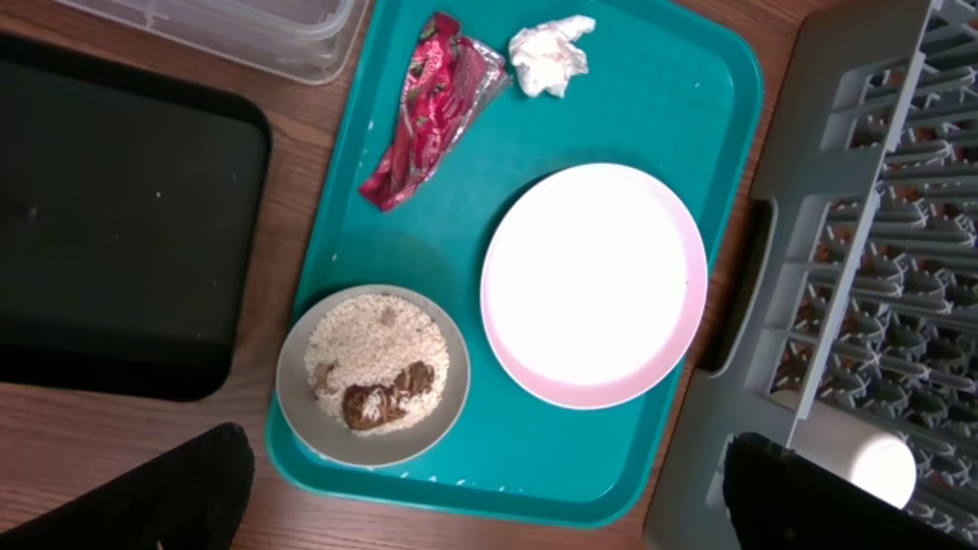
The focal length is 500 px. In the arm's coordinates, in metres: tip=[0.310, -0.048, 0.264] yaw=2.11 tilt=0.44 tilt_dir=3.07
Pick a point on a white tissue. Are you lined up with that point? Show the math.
White tissue: pixel (547, 60)
Spot straight below the gripper: (392, 288)
Gap right in the picture ≈ 0.105 m
Gap up in the picture ≈ 0.155 m
Picture right, in the arm's axes = (cos(yaw), sin(yaw)) = (cos(2.11), sin(2.11)) = (-0.513, 0.858)
Picture up, in the arm's axes = (-sin(yaw), cos(yaw)) = (-0.858, -0.513)
Move = gap right × picture right + gap up × picture up = 0.105 × (-0.513, 0.858) + 0.155 × (-0.858, -0.513) = (-0.187, 0.011) m
Goal = tip + move = (0.310, -0.048) + (-0.187, 0.011) = (0.123, -0.037) m
Length of the move = √((-0.187)² + 0.011²) = 0.187 m
Lined up (within 0.02 m)? 0.187 ≥ 0.02, so no
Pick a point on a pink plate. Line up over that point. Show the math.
Pink plate: pixel (592, 298)
Spot straight below the gripper: (392, 288)
Gap right in the picture ≈ 0.155 m
Gap up in the picture ≈ -0.014 m
Picture right, in the arm's axes = (cos(yaw), sin(yaw)) = (cos(2.11), sin(2.11)) = (-0.513, 0.858)
Picture up, in the arm's axes = (-sin(yaw), cos(yaw)) = (-0.858, -0.513)
Move = gap right × picture right + gap up × picture up = 0.155 × (-0.513, 0.858) + (-0.014) × (-0.858, -0.513) = (-0.068, 0.140) m
Goal = tip + move = (0.310, -0.048) + (-0.068, 0.140) = (0.242, 0.092) m
Length of the move = √((-0.068)² + 0.140²) = 0.156 m
Lined up before moving (within 0.02 m)? 0.156 ≥ 0.02, so no
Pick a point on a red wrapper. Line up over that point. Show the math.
Red wrapper: pixel (456, 78)
Spot straight below the gripper: (392, 288)
Gap right in the picture ≈ 0.042 m
Gap up in the picture ≈ 0.139 m
Picture right, in the arm's axes = (cos(yaw), sin(yaw)) = (cos(2.11), sin(2.11)) = (-0.513, 0.858)
Picture up, in the arm's axes = (-sin(yaw), cos(yaw)) = (-0.858, -0.513)
Move = gap right × picture right + gap up × picture up = 0.042 × (-0.513, 0.858) + 0.139 × (-0.858, -0.513) = (-0.141, -0.035) m
Goal = tip + move = (0.310, -0.048) + (-0.141, -0.035) = (0.169, -0.083) m
Length of the move = √((-0.141)² + (-0.035)²) = 0.145 m
Lined up before moving (within 0.02 m)? 0.145 ≥ 0.02, so no
